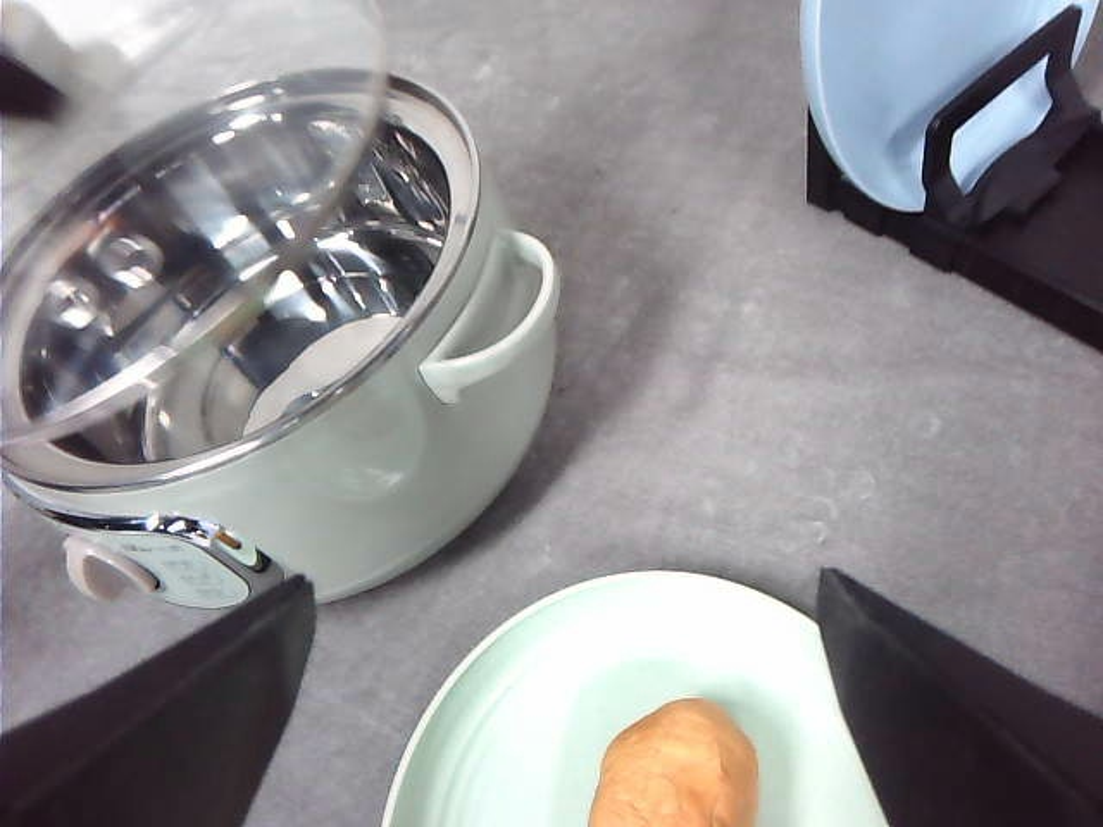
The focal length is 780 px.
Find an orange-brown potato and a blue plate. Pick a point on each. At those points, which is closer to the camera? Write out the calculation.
Orange-brown potato: pixel (674, 769), depth ~ 25.1 cm
Blue plate: pixel (895, 87), depth ~ 38.0 cm
Comparison: 25.1 < 38.0
Closer: orange-brown potato
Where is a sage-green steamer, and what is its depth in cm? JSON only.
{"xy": [398, 450], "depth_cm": 29.9}
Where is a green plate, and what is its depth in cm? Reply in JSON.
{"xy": [516, 726], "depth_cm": 32.0}
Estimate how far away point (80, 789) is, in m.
0.07
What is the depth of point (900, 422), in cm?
36.1
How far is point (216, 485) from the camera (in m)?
0.28
